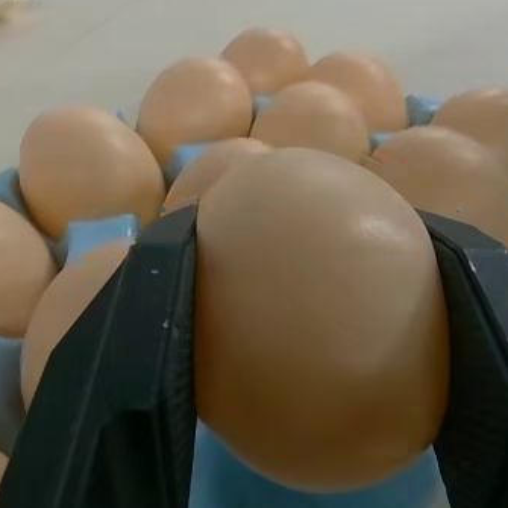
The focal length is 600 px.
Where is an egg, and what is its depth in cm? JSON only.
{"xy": [320, 323], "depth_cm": 7.6}
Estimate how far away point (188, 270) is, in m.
0.08
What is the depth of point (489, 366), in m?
0.07
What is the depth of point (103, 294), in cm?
7.4
